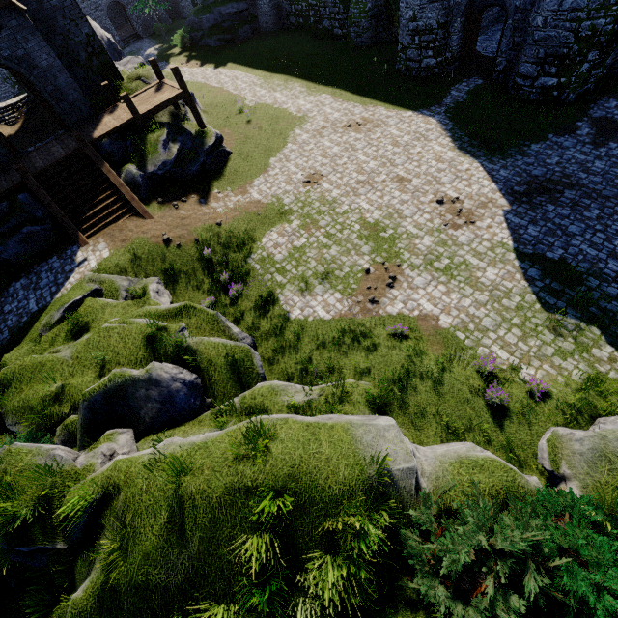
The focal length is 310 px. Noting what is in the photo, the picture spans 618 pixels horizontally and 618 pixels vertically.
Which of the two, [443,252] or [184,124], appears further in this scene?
[184,124]

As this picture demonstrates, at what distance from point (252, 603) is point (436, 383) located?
6852 mm

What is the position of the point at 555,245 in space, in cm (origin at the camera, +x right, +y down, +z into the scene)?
(923, -237, 1156)

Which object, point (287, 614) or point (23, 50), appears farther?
point (23, 50)

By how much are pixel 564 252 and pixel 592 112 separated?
10.4 meters

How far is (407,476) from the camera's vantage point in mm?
6027

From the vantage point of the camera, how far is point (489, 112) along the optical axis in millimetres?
17281

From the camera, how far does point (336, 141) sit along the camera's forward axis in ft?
60.0

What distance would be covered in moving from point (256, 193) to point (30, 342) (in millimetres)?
12067

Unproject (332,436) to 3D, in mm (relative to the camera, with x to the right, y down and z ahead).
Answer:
(497, 2688, 6492)

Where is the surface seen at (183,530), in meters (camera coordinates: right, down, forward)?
(-2.27, 4.02, 5.61)

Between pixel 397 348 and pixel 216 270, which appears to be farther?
pixel 216 270

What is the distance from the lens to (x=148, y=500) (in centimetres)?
588

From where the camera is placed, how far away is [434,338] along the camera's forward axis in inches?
415

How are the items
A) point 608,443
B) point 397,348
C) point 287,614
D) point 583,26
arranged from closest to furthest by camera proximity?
1. point 287,614
2. point 608,443
3. point 397,348
4. point 583,26

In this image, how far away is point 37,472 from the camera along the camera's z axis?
21.2ft

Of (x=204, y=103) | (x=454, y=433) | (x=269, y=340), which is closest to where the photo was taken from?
(x=454, y=433)

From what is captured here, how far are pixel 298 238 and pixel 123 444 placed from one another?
10.5m

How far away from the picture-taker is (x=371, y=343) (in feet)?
35.1

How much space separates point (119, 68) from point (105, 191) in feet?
42.6

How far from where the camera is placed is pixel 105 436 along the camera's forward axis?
7777 mm

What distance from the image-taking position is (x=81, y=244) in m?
14.3

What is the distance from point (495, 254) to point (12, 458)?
1573cm
